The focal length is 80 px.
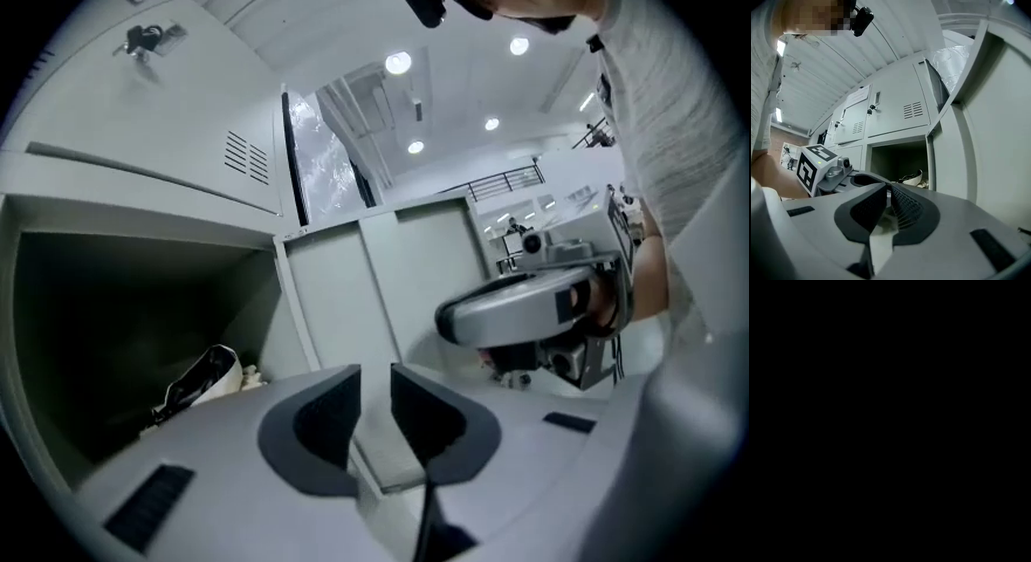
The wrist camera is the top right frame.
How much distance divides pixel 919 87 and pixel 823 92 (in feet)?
6.691

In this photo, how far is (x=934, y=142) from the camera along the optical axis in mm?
205

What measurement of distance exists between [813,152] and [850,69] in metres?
1.606

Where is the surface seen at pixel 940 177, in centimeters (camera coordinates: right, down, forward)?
(11.5, 8.7, 16.6)

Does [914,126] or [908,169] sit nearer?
[914,126]

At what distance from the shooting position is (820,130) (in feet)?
7.911

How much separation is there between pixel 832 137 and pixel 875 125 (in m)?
0.433

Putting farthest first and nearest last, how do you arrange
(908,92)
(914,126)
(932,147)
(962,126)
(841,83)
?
(841,83), (908,92), (914,126), (932,147), (962,126)

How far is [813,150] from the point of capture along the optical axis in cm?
11.6

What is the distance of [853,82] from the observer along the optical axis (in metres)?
1.310

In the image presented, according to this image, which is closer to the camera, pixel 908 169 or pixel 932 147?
pixel 932 147

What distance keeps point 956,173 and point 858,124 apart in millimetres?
425

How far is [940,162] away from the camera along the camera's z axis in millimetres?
167

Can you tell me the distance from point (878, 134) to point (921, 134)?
16.6 cm

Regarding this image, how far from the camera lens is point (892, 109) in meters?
0.323

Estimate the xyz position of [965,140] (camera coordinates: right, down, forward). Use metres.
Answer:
(0.090, 0.000, 0.081)

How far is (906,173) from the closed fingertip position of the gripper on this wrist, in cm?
52.2

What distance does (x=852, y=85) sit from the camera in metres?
1.364

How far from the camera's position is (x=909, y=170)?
0.572 metres

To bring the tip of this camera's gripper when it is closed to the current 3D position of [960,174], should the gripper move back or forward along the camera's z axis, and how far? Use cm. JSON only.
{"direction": "back", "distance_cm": 2.2}

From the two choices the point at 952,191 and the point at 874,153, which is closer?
the point at 952,191

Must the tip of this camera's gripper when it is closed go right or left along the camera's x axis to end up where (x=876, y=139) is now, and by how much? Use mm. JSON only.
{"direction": "left", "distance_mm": 52}

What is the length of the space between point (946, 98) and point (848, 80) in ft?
5.540

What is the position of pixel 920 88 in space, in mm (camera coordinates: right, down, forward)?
(115, -201, 285)

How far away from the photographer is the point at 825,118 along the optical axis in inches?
80.21

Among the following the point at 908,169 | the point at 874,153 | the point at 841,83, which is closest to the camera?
the point at 874,153

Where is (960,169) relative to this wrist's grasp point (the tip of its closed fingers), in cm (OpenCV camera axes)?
(9.7, -1.6, -2.2)
